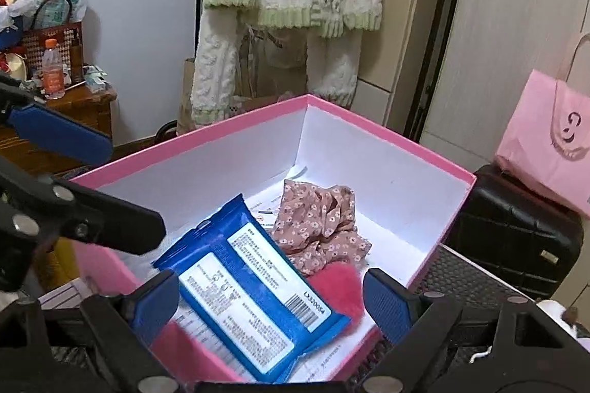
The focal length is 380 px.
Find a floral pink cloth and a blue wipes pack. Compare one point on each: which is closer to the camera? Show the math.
Floral pink cloth: at (316, 232), depth ≈ 31.1 cm
Blue wipes pack: at (239, 282), depth ≈ 26.7 cm
Depths: 26.7 < 31.1
Answer: blue wipes pack
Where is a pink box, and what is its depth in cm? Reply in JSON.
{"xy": [409, 192], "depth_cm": 37.1}
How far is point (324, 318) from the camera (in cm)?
25.9
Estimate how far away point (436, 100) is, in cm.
100.5
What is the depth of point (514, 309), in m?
0.08
